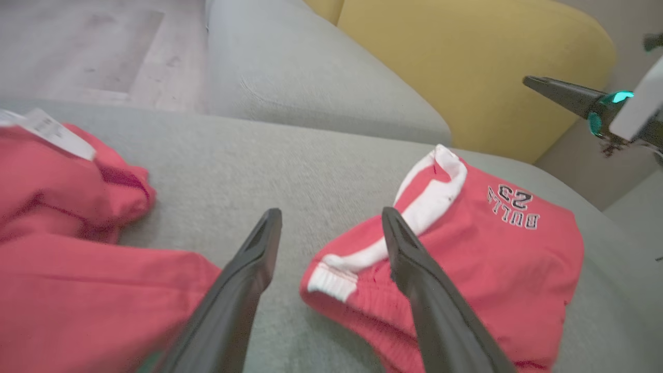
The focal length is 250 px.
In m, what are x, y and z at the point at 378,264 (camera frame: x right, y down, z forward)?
(0.026, 0.037, 0.139)

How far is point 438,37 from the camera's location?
0.762 m

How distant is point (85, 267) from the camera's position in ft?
0.277

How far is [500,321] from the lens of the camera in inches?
5.42

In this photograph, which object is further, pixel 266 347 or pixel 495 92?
pixel 495 92

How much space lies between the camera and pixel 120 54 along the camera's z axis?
3.423 ft

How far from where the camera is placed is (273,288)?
143mm

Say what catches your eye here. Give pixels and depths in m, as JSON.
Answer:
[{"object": "shorts", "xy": [492, 248], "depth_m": 0.200}]

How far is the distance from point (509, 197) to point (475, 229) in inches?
4.18

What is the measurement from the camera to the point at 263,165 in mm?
222

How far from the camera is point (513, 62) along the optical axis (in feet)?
1.908

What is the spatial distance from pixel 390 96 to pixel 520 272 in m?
0.510

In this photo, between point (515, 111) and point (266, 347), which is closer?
point (266, 347)

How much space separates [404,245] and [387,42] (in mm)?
1099

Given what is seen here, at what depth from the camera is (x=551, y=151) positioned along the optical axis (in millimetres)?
756

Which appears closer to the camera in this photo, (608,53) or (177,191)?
(177,191)

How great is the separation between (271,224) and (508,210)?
0.270m

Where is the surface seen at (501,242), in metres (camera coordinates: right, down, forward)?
(0.147, 0.038, 0.217)
